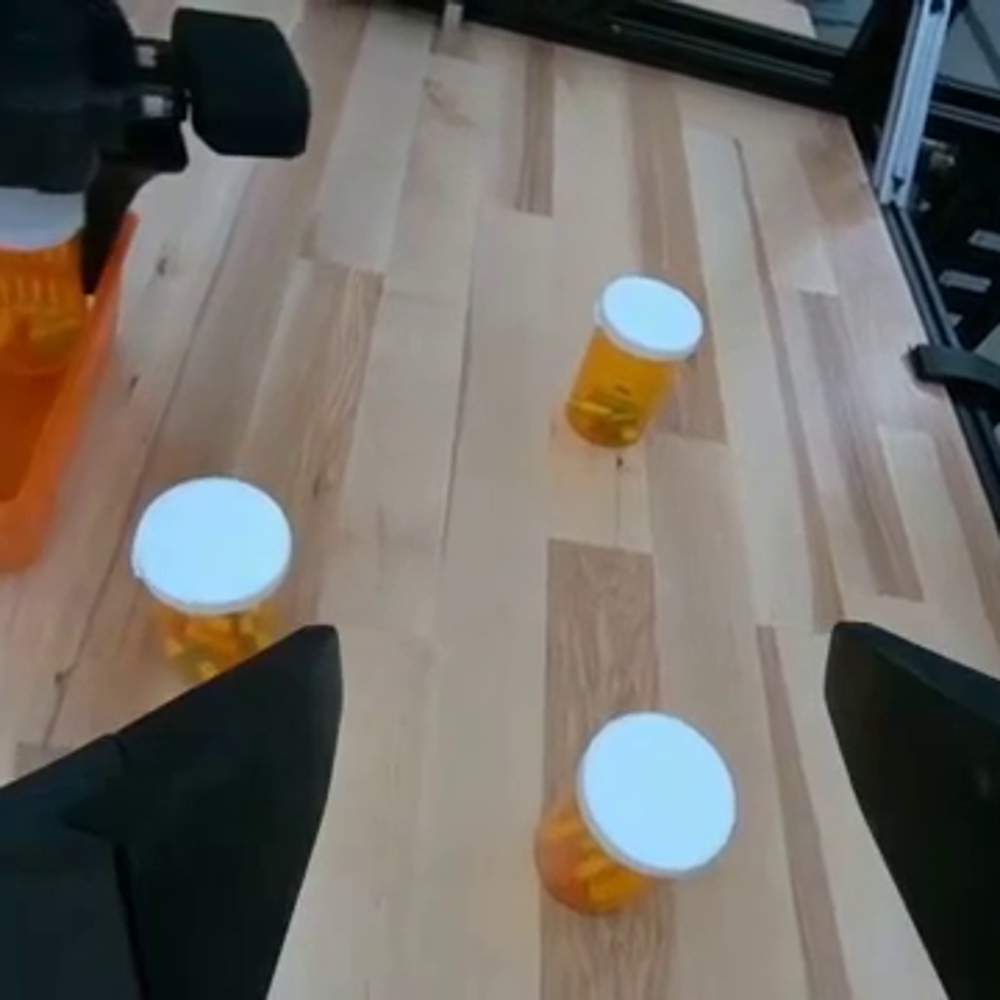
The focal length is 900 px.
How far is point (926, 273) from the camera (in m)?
0.574
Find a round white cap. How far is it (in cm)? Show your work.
Position in the image: (651, 318)
Edges: (598, 303), (700, 332)
Size in pixels = √((700 − 598)² + (332 − 303)²) = 106 px
True size ≈ 4.4 cm
Distance from the camera = focal length × true size / size in pixels = 900 × 4.4 / 106 = 37.4 cm
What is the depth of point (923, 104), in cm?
61.5
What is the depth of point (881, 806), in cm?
9.3
